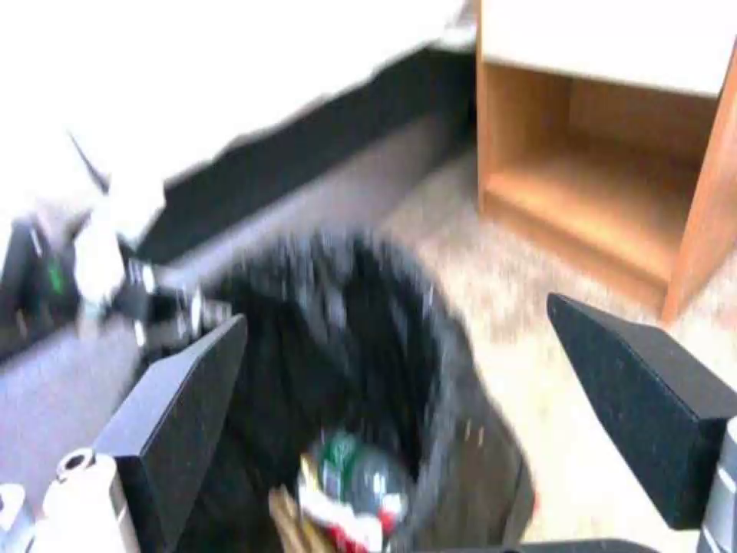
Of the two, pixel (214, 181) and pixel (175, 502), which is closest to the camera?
Pixel (175, 502)

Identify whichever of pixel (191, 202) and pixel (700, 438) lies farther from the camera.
Pixel (191, 202)

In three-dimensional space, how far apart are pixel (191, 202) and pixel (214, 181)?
Around 4.1 cm

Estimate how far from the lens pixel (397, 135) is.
Around 86.2 cm

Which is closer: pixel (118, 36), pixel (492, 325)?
Pixel (118, 36)

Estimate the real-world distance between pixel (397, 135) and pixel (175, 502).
Around 83.3 cm

